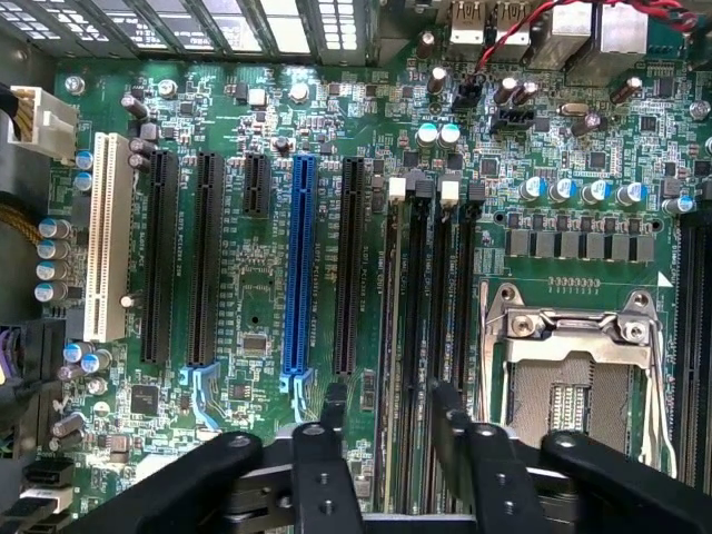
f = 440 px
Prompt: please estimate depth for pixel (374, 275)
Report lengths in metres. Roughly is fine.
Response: approx. 0.19 metres

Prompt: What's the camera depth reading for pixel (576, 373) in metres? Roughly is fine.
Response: approx. 0.18 metres

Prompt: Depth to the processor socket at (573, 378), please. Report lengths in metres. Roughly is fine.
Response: approx. 0.18 metres

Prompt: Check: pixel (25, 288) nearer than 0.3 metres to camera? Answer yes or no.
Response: yes

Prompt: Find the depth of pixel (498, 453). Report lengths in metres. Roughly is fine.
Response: approx. 0.10 metres

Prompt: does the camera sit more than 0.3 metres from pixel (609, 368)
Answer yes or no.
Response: no

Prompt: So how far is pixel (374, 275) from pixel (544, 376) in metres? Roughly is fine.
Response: approx. 0.08 metres

